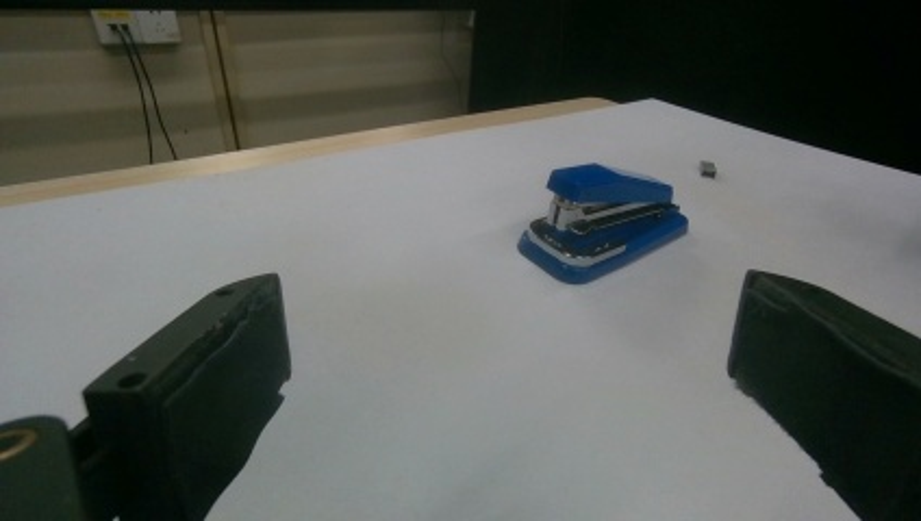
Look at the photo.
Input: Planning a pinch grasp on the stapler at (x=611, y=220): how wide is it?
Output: That'd be about 71 millimetres.
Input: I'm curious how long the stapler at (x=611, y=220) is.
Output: About 107 millimetres, I think.
